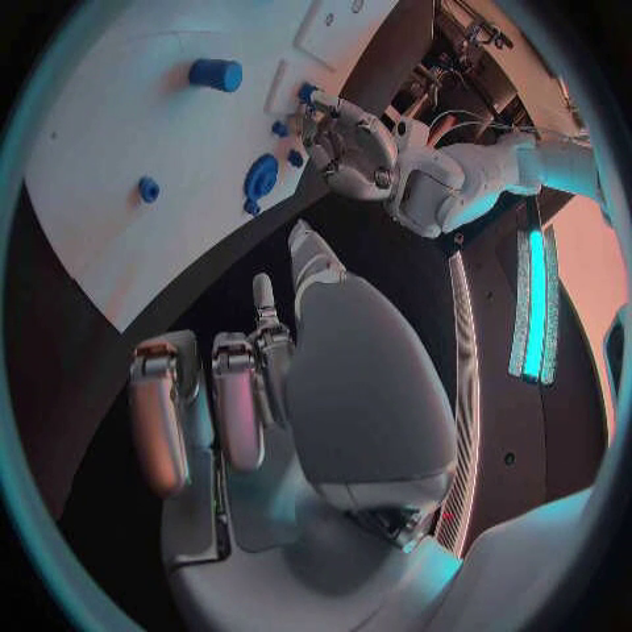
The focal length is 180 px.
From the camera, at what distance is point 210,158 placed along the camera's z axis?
13.4 cm

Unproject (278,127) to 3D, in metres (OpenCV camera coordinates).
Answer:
(-0.041, -0.192, 0.178)

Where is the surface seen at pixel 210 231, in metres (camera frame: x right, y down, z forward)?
(-0.140, -0.094, 0.215)

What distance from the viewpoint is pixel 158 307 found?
0.676 feet

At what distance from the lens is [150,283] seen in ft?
0.532

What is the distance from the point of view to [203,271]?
272mm

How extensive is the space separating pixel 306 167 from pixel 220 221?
229 millimetres

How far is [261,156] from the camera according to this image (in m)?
0.201

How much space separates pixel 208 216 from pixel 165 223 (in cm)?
6.7

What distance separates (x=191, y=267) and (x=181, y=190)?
12.5 cm

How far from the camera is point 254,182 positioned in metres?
0.214

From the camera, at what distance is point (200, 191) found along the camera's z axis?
0.504 feet

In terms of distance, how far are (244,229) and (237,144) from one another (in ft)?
0.536

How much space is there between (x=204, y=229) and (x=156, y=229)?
0.080m

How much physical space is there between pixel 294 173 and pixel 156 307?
31.2cm

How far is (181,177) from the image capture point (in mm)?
118

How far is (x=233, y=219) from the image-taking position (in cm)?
25.0

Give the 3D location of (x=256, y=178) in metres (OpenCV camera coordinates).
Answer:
(-0.074, -0.150, 0.211)
